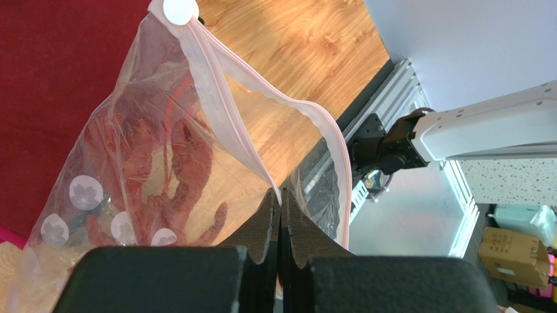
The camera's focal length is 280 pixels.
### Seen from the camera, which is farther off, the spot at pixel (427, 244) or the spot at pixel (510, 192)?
spot at pixel (510, 192)

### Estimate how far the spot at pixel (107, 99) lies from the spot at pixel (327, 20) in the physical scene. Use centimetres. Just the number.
41.7

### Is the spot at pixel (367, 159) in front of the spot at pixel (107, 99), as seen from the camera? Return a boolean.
False

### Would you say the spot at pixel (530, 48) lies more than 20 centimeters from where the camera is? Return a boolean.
True

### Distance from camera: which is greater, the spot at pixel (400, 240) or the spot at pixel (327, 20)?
spot at pixel (400, 240)

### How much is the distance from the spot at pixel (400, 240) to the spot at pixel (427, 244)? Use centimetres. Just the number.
12.9

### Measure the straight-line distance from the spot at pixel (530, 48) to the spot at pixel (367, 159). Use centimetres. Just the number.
38.9

